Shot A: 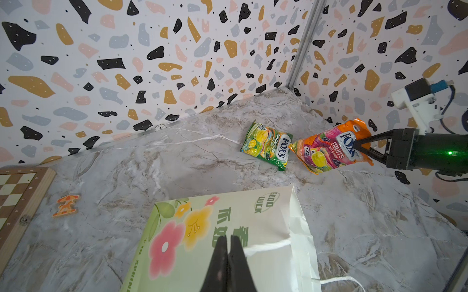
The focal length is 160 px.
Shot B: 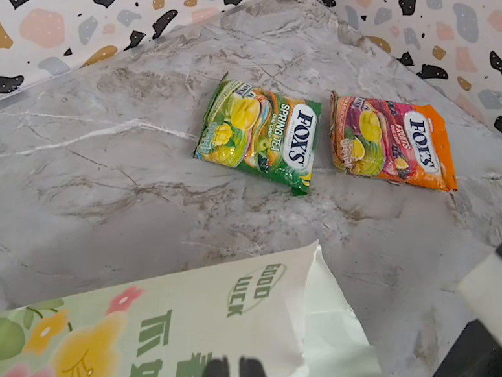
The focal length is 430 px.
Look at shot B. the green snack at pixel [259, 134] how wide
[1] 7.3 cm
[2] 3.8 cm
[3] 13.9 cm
3
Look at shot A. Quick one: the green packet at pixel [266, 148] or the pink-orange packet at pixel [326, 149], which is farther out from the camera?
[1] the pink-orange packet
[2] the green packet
2
